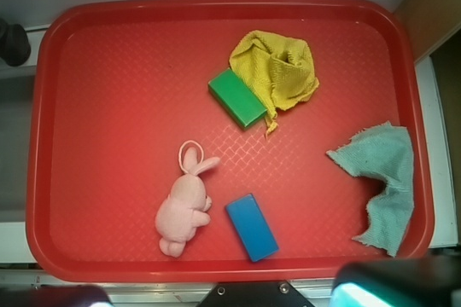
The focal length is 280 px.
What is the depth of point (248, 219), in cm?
26.9
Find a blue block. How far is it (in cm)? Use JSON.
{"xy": [251, 227], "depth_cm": 26.8}
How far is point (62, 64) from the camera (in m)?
0.289
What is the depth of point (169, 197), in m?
0.261
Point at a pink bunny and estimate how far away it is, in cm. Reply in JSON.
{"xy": [182, 211], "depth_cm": 25.2}
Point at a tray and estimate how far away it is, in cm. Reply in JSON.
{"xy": [123, 33], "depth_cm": 29.4}
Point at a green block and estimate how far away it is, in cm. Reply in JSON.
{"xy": [238, 97], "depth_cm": 27.6}
